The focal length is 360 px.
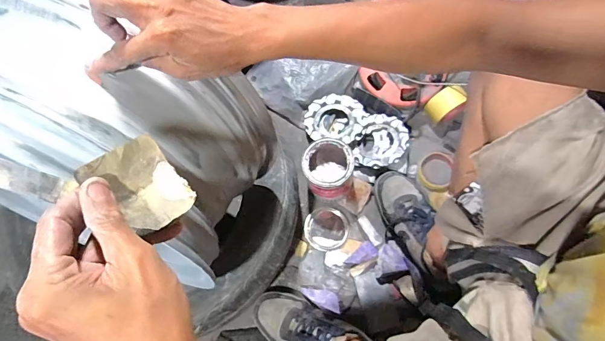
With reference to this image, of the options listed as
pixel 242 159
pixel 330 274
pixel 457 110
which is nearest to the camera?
pixel 242 159

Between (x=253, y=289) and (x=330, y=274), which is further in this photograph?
(x=330, y=274)

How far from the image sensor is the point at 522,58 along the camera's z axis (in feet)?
1.05

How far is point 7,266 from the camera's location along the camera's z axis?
0.77 metres

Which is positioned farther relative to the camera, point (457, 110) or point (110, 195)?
point (457, 110)

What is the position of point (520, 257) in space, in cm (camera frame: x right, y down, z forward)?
(26.0, 10.4, 43.4)

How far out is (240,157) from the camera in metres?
0.49

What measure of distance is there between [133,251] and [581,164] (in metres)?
0.53

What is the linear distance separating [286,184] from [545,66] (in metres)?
0.45

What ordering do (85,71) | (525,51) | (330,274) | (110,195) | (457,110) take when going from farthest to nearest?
1. (457,110)
2. (330,274)
3. (85,71)
4. (525,51)
5. (110,195)

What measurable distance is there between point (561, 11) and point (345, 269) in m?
0.60

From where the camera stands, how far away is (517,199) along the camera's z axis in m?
0.51

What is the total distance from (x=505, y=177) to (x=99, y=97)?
0.52 m

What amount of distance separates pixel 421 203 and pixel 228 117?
0.49 m

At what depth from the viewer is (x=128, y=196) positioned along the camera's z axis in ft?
0.84

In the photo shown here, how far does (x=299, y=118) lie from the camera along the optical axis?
0.89m

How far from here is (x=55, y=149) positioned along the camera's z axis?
1.037 ft

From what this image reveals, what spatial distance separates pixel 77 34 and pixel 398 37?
1.053ft

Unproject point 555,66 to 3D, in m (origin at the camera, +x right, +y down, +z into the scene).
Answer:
(0.210, -0.086, 0.302)

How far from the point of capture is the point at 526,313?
1.301 feet

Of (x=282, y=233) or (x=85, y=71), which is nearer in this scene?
(x=85, y=71)

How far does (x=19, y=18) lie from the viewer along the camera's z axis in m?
0.37

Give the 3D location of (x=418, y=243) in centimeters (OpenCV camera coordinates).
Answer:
(22.7, 14.4, 71.5)
